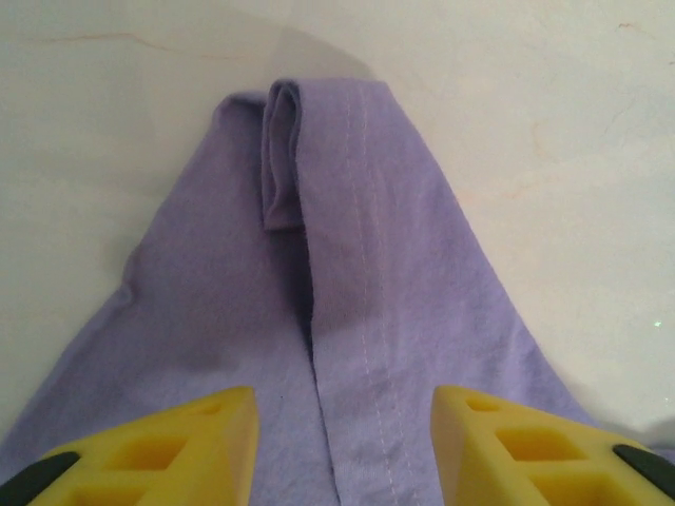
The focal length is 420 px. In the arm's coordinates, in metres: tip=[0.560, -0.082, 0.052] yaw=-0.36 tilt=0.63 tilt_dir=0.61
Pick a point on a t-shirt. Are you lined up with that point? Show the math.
T-shirt: at (358, 295)
Going straight down, the gripper lands at: (310, 381)
Gap right in the picture ≈ 0.015 m
Gap up in the picture ≈ 0.024 m
Picture right, in the arm's axes = (cos(yaw), sin(yaw)) = (cos(-0.36), sin(-0.36)) = (0.936, -0.352)
Picture up, in the arm's axes = (-sin(yaw), cos(yaw)) = (0.352, 0.936)
Move = gap right × picture right + gap up × picture up = 0.015 × (0.936, -0.352) + 0.024 × (0.352, 0.936) = (0.022, 0.017) m
Goal = tip + move = (0.560, -0.082) + (0.022, 0.017) = (0.582, -0.065) m
Distance to move = √(0.022² + 0.017²) = 0.028 m
Lined up (within 0.02 m)? 0.028 ≥ 0.02, so no
